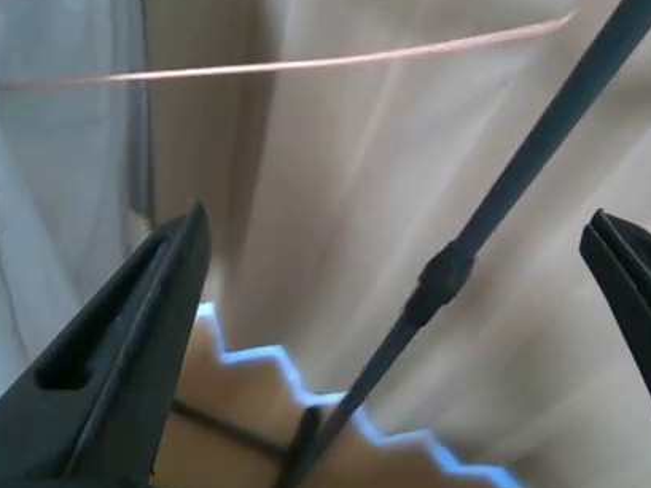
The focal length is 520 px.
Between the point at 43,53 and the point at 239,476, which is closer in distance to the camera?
the point at 43,53

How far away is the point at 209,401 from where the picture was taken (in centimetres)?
105.3

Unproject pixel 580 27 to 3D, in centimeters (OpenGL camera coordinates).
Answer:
(22.2, 18.8, -43.4)

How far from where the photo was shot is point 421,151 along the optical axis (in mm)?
593

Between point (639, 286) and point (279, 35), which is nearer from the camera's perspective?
point (639, 286)

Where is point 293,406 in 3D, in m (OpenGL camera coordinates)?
(-0.064, -0.343, -1.091)

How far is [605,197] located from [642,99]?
0.13 meters

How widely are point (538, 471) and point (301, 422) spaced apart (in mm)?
529

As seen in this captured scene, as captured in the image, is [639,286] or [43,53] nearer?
[639,286]

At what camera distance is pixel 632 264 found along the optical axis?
11.6 centimetres

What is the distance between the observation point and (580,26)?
1.419 feet

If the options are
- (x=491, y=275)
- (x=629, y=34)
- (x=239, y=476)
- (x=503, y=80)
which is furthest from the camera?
(x=239, y=476)

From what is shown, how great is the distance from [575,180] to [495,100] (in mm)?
134

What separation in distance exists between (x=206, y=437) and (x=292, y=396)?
19.1 centimetres

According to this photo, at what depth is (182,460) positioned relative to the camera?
98.3 centimetres

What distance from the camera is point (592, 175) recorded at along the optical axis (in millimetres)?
542

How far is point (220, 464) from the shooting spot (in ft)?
3.26

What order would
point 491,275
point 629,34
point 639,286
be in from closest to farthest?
point 639,286
point 629,34
point 491,275

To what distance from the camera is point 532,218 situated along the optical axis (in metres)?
0.61

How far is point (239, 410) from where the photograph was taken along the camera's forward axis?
1059 millimetres

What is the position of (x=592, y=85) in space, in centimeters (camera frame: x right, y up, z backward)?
(15.9, 9.4, -29.4)

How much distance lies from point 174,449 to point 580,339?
2.472 ft

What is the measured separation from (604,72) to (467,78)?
0.750ft
